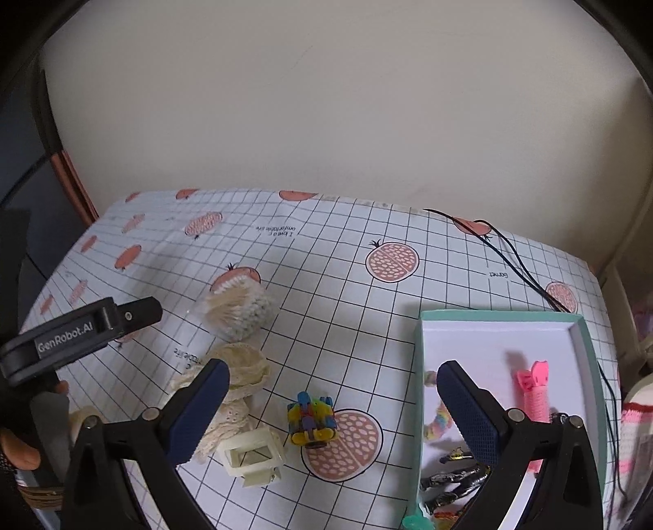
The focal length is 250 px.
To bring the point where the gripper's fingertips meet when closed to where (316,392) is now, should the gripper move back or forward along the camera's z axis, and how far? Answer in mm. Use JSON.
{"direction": "forward", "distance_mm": 80}

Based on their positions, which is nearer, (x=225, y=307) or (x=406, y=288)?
(x=225, y=307)

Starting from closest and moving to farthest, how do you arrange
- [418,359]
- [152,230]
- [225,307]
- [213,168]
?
[418,359], [225,307], [152,230], [213,168]

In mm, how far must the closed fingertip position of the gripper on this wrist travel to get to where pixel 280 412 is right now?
111

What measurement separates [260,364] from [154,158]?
26.32 inches

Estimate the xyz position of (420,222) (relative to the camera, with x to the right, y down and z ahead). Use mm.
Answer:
(128, -94, 337)

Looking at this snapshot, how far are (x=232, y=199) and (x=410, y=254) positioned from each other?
13.00 inches

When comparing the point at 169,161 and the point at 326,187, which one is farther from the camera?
the point at 169,161

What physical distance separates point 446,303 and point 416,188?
22.3 centimetres

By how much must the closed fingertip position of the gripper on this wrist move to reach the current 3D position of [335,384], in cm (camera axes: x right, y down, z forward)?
(0.3, 5.0, 8.4)

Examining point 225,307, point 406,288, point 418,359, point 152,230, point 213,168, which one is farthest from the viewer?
point 213,168

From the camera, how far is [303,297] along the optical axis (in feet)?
0.901

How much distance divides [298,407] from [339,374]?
0.182 ft

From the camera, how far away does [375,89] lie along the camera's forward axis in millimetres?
274

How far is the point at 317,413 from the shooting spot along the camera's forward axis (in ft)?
0.557

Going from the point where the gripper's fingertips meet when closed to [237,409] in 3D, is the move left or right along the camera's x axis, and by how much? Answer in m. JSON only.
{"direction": "left", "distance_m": 0.074}

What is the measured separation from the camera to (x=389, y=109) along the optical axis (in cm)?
29.3

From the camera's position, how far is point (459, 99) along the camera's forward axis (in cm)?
24.0

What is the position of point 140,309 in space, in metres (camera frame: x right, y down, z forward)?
(-0.120, 0.014, 0.124)

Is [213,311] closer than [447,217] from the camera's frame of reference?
Yes

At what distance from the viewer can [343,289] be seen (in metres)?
0.278

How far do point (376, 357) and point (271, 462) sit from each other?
13.2cm

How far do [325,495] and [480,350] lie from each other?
0.196 m

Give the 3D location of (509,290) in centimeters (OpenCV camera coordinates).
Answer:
(22.2, 0.3, 25.6)

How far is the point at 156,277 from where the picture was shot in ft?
1.042

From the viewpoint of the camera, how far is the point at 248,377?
183mm

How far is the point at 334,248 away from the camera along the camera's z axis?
319mm
